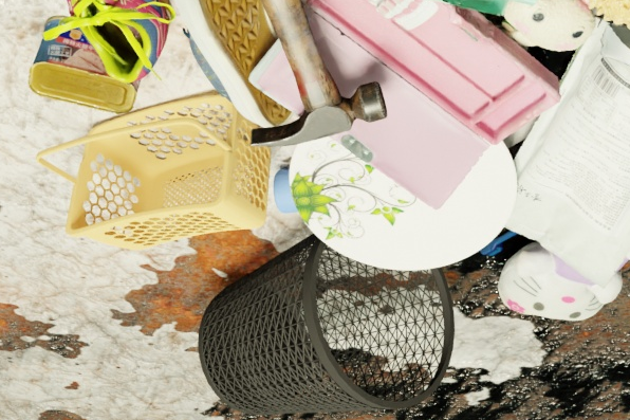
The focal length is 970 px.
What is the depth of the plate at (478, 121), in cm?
94.6
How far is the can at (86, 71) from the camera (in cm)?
89.9
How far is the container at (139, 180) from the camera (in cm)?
95.1
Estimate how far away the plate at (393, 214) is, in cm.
98.7
